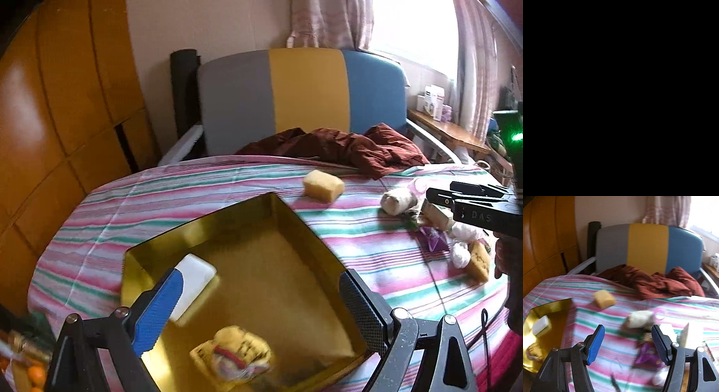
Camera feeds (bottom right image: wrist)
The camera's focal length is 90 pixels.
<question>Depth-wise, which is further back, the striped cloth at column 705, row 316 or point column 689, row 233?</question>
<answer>point column 689, row 233</answer>
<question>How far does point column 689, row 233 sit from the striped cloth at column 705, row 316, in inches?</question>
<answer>32.2 inches</answer>
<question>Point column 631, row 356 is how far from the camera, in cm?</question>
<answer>18.7 centimeters</answer>
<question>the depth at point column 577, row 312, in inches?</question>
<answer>12.5 inches</answer>
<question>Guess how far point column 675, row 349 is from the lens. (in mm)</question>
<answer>59 millimeters</answer>
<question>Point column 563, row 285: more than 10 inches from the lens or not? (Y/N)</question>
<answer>Y</answer>
